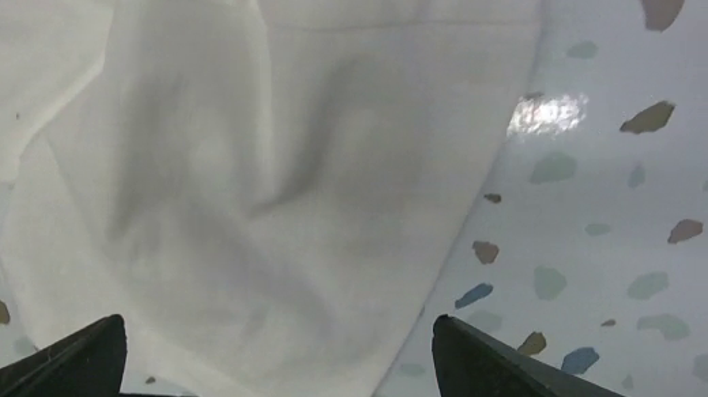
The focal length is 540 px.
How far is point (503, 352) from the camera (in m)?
0.112
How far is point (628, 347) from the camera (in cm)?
21.1
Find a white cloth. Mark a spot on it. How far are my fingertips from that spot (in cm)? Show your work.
Where the fingertips would meet: at (278, 331), depth ≈ 14.9 cm
White cloth: at (259, 184), depth ≈ 20.5 cm
Ahead = object depth − fingertip depth = 20.5 − 14.9 = 5.6 cm
Right of the fingertips ≈ -0.8 cm
Down from the fingertips ≈ -4.9 cm
Distance = √(ahead² + right² + down²) = √(5.6² + (-0.8)² + (-4.9)²) = 7.5 cm
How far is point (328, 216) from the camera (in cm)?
20.7
